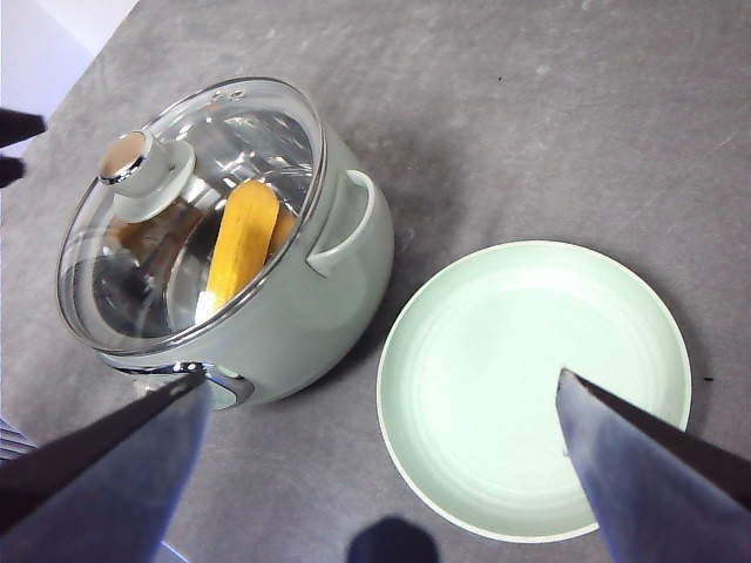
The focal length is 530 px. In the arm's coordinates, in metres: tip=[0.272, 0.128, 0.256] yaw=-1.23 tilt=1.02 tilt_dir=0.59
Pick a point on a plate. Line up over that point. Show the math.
Plate: at (478, 346)
Going straight down, the gripper lands at: (523, 533)
Gap right in the picture: about -0.017 m
Gap up in the picture: about 0.127 m
Picture right, in the arm's axes = (cos(yaw), sin(yaw)) = (cos(-1.23), sin(-1.23)) = (0.334, -0.942)
Picture up, in the arm's axes = (-sin(yaw), cos(yaw)) = (0.942, 0.334)
Move = gap right * picture right + gap up * picture up = -0.017 * (0.334, -0.942) + 0.127 * (0.942, 0.334) = (0.114, 0.058) m
New position = tip + move = (0.272, 0.128) + (0.114, 0.058) = (0.386, 0.186) m
Length of the move = sqrt(0.114^2 + 0.058^2) = 0.128 m
Lined up before moving (within 0.02 m)? 0.128 >= 0.02, so no
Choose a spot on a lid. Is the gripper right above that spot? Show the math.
Lid: at (173, 239)
Going straight down, the gripper lands at: (523, 533)
Gap right in the picture: about -0.262 m
Gap up in the picture: about 0.238 m
Picture right, in the arm's axes = (cos(yaw), sin(yaw)) = (cos(-1.23), sin(-1.23)) = (0.334, -0.942)
Picture up, in the arm's axes = (-sin(yaw), cos(yaw)) = (0.942, 0.334)
Move = gap right * picture right + gap up * picture up = -0.262 * (0.334, -0.942) + 0.238 * (0.942, 0.334) = (0.137, 0.326) m
New position = tip + move = (0.272, 0.128) + (0.137, 0.326) = (0.409, 0.454) m
Length of the move = sqrt(0.137^2 + 0.326^2) = 0.354 m
Lined up (within 0.02 m)? 0.354 >= 0.02, so no
